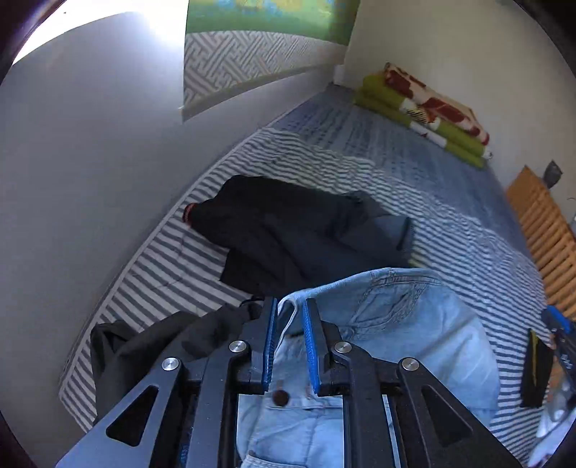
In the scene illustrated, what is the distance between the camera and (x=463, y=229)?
600mm

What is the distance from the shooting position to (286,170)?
0.629 metres

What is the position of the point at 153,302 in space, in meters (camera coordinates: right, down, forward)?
(-0.260, 0.114, 0.367)

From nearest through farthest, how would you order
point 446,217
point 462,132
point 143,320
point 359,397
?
point 359,397 → point 143,320 → point 446,217 → point 462,132

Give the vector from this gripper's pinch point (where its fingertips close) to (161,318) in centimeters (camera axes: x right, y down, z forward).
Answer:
(-23.8, 10.6, 22.6)

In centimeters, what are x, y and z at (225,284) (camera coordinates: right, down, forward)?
(-12.0, 7.8, 40.7)

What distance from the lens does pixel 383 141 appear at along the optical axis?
0.883 metres

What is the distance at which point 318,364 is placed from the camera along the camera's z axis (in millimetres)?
72

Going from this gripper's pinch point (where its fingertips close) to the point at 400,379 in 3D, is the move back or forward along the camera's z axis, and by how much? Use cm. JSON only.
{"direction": "back", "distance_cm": 7.1}

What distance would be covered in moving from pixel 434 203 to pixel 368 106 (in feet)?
2.471

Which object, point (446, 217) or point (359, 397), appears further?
point (446, 217)

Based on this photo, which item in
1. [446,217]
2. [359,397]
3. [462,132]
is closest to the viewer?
[359,397]

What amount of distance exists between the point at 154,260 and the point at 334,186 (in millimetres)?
497

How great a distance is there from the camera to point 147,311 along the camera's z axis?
1.172ft

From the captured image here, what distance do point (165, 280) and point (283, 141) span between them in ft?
1.916

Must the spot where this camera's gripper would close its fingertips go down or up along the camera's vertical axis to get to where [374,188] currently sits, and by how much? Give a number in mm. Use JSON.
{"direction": "up", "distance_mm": 199}

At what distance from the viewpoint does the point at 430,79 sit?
3.279ft

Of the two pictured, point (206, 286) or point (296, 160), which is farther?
point (296, 160)

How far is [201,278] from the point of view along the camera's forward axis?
1.335 feet

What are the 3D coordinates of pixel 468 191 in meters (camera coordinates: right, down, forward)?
(0.833, -0.241, 0.786)

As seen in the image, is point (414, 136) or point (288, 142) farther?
point (414, 136)

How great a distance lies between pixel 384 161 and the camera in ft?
2.504

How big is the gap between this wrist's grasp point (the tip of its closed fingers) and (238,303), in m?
0.284

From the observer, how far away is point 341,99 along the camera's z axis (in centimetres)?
114.3

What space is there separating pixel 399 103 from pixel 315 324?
1299mm

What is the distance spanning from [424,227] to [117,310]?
79.0 centimetres

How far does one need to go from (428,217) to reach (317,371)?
0.687 metres
